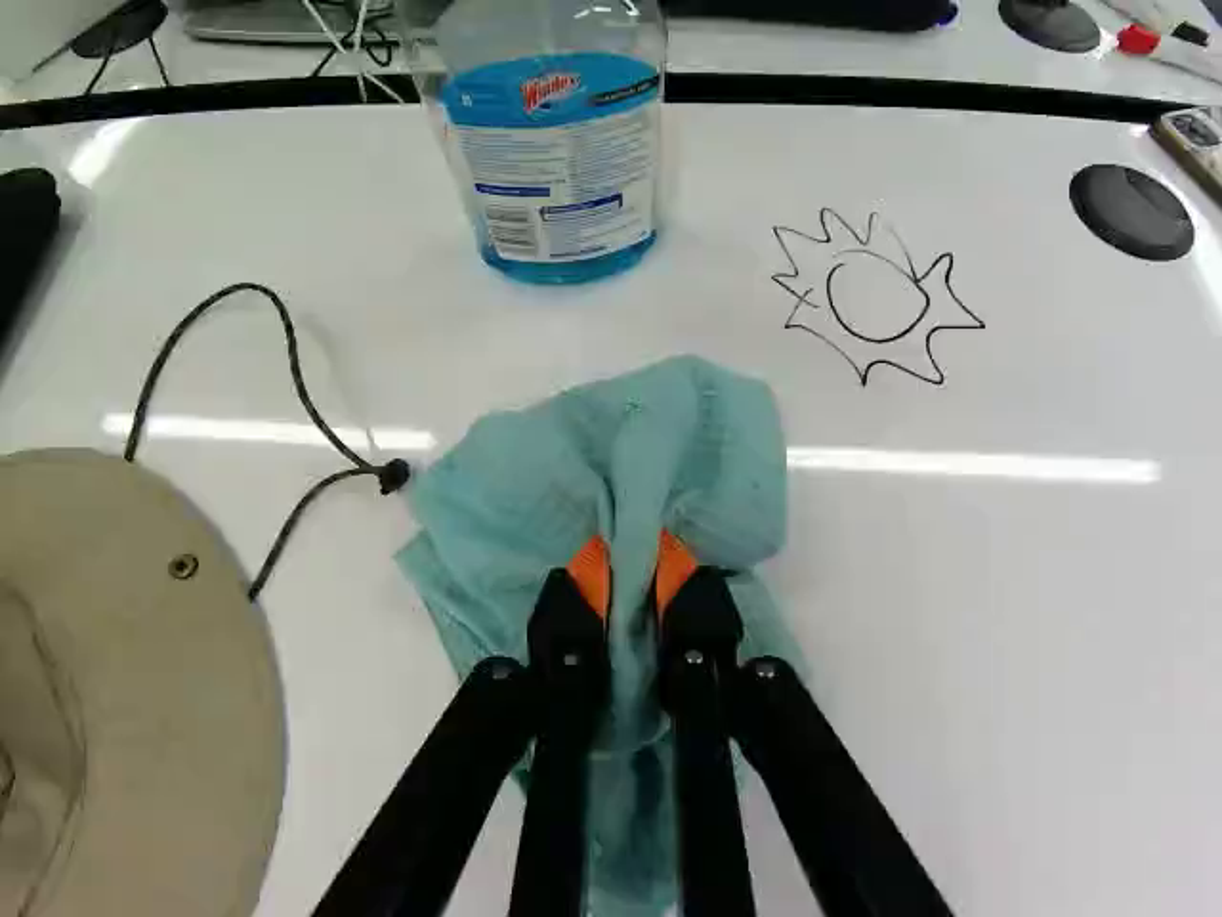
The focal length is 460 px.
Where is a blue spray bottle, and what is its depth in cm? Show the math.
Pixel: (556, 161)
Endpoints: (442, 142), (659, 142)
Size in pixels = 659 - 442 = 217 px
True size ≈ 10.2 cm
Distance = focal length · true size / size in pixels = 460 · 10.2 / 217 = 21.6 cm
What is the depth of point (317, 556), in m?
0.231
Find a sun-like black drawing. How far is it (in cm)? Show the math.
Pixel: (879, 304)
Endpoints: (778, 225), (934, 339)
Size in pixels = √((934 - 778)² + (339 - 225)²) = 193 px
True size ≈ 12.2 cm
Distance = focal length · true size / size in pixels = 460 · 12.2 / 193 = 29.1 cm
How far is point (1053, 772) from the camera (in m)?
0.197
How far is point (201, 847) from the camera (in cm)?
18.3
